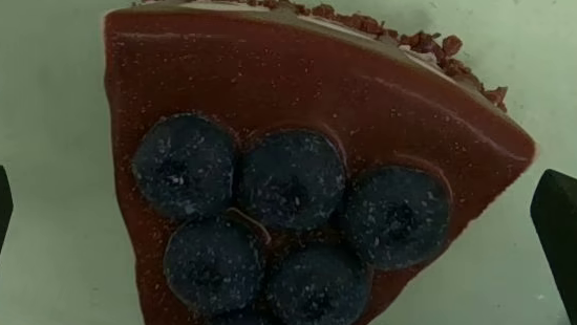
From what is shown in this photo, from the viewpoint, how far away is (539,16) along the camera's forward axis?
0.483 feet

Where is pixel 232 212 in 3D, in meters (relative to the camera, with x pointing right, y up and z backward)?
(-0.009, -0.008, -0.107)

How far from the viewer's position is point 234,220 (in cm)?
10.6

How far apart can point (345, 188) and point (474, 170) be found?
0.020m

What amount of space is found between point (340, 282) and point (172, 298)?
1.11 inches

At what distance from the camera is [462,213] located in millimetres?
109

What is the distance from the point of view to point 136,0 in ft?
0.477

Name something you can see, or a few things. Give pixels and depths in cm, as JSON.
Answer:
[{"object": "chocolate cake slice", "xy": [268, 260], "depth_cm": 10.8}]

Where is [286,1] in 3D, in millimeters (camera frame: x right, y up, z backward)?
(-1, 32, -141)

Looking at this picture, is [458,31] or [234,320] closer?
[234,320]

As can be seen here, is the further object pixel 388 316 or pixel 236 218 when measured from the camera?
pixel 388 316

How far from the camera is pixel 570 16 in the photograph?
0.483 feet

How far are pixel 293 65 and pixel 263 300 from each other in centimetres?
3.7

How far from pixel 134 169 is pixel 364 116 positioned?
0.036 metres

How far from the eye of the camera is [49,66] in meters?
0.147

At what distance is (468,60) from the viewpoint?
149 mm

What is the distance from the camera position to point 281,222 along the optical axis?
10.4 centimetres
